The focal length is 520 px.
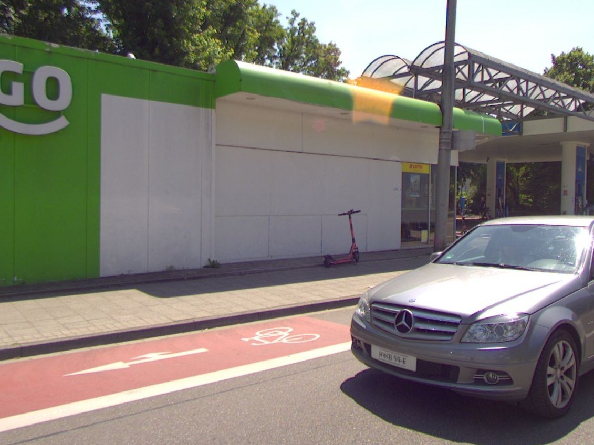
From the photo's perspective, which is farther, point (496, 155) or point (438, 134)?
point (496, 155)

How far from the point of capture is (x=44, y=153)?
8.37m

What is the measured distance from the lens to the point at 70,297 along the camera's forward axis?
7.63m

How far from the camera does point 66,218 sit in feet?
28.4

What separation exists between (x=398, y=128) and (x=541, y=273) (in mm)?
10622

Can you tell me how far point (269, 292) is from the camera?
8.53 m

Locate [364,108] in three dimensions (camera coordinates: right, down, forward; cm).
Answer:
(152, -249, 1172)

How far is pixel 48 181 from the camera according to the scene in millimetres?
8423

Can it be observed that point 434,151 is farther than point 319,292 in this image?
Yes

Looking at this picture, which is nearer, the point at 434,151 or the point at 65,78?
the point at 65,78

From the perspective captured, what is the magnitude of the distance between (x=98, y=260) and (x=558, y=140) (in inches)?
1109

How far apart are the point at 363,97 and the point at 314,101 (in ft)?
4.78

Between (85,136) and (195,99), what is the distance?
225 centimetres

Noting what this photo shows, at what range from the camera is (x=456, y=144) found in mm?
13835

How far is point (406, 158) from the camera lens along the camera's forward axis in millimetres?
14593

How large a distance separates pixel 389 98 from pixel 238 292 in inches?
251

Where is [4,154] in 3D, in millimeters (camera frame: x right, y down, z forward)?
(-4509, -1009, 8008)

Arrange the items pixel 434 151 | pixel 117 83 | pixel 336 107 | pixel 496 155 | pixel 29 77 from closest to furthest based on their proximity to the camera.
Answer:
pixel 29 77, pixel 117 83, pixel 336 107, pixel 434 151, pixel 496 155

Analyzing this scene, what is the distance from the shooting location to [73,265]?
8736 mm

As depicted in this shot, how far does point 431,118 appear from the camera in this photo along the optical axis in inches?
526

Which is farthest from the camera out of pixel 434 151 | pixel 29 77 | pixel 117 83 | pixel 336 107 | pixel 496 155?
pixel 496 155

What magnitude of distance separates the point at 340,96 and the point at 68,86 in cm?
546

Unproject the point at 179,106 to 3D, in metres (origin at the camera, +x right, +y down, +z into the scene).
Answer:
(-2.23, -2.12, 9.84)
